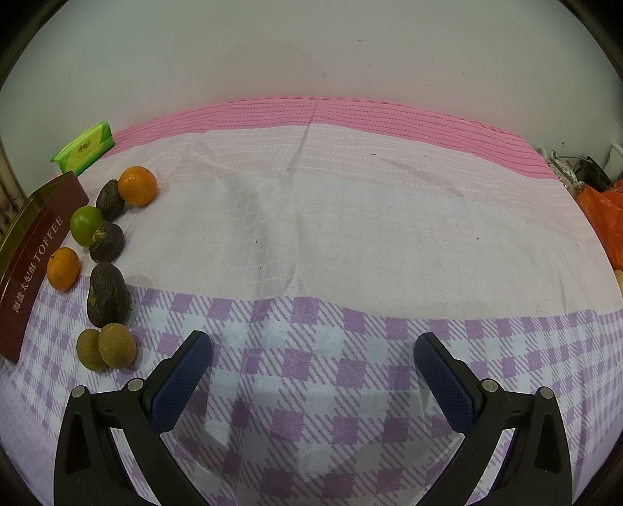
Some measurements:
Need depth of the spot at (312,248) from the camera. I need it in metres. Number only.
0.144

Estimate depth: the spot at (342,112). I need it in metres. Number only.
0.306

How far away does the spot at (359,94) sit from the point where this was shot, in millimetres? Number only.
345

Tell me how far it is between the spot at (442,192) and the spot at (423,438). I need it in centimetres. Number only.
19.2

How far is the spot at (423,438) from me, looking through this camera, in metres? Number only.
0.081

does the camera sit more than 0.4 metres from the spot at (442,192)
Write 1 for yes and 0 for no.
0

